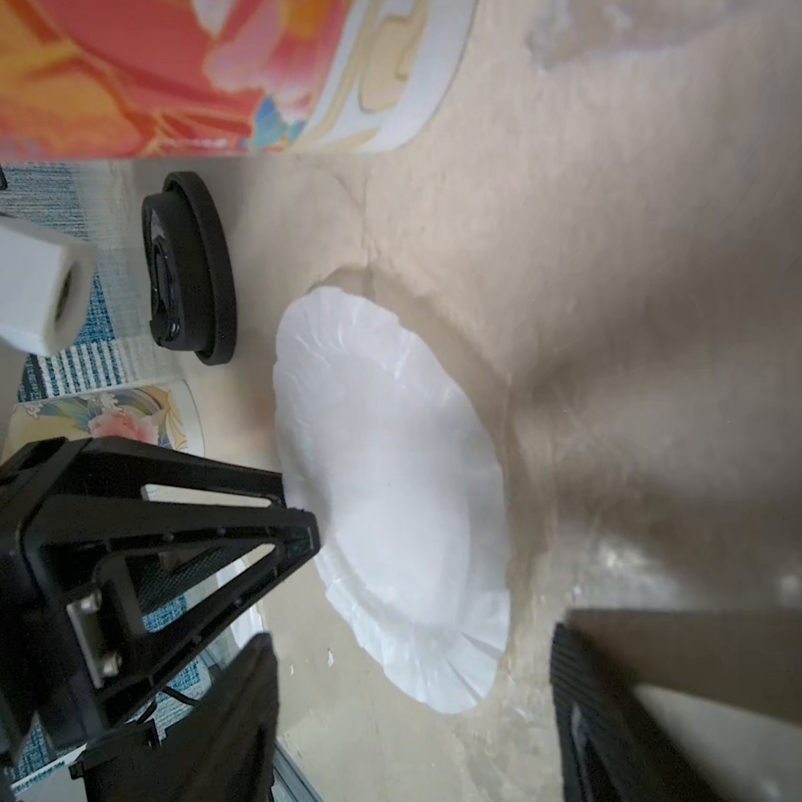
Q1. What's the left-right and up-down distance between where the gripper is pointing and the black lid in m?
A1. Left: 0.107 m and up: 0.041 m.

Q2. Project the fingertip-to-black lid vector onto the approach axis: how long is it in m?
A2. Around 0.156 m.

